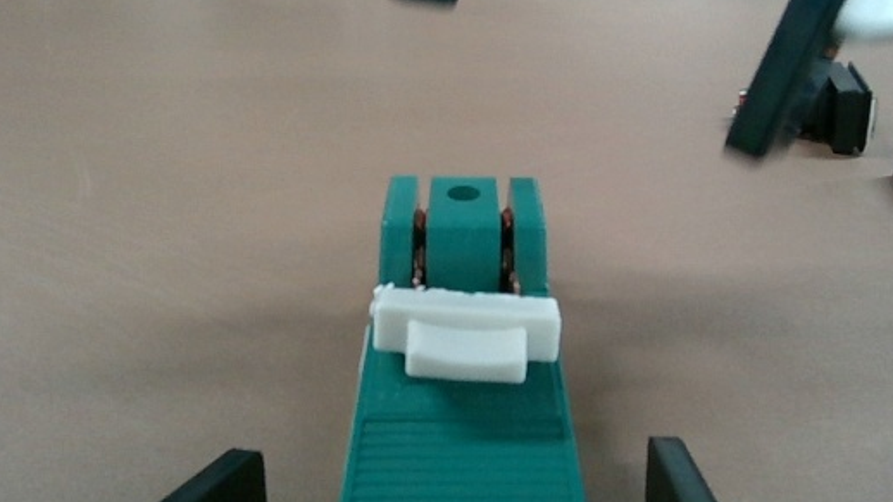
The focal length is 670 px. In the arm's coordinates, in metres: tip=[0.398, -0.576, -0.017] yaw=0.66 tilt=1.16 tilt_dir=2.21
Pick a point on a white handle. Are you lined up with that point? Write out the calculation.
White handle: at (466, 332)
Going straight down, the gripper lands at: (454, 475)
Error right in the picture ≈ 0.003 m
Error up in the picture ≈ -0.009 m, after correcting for the viewing angle (in raw pixels, the point is above the landing spot)
Picture right, in the arm's axes = (cos(yaw), sin(yaw)) = (cos(0.66), sin(0.66)) = (0.790, 0.613)
Picture up, in the arm's axes = (-sin(yaw), cos(yaw)) = (-0.613, 0.790)
Move = error right × picture right + error up × picture up = 0.003 × (0.790, 0.613) + (-0.009) × (-0.613, 0.790) = (0.008, -0.005) m
Goal = tip + move = (0.398, -0.576) + (0.008, -0.005) = (0.406, -0.581) m
Distance to move = √(0.008² + (-0.005)²) = 0.009 m
Lined up (within 0.02 m)? 0.009 < 0.02, so yes
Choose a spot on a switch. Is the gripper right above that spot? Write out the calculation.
Switch: at (462, 449)
Going straight down, the gripper lands at: (454, 475)
Error right in the picture ≈ 0.003 m
Error up in the picture ≈ -0.026 m, after correcting for the viewing angle (in raw pixels, the point is above the landing spot)
Picture right, in the arm's axes = (cos(yaw), sin(yaw)) = (cos(0.66), sin(0.66)) = (0.790, 0.613)
Picture up, in the arm's axes = (-sin(yaw), cos(yaw)) = (-0.613, 0.790)
Move = error right × picture right + error up × picture up = 0.003 × (0.790, 0.613) + (-0.026) × (-0.613, 0.790) = (0.018, -0.019) m
Goal = tip + move = (0.398, -0.576) + (0.018, -0.019) = (0.416, -0.595) m
Distance to move = √(0.018² + (-0.019)²) = 0.026 m
Lined up (within 0.02 m)? 0.026 ≥ 0.02, so no
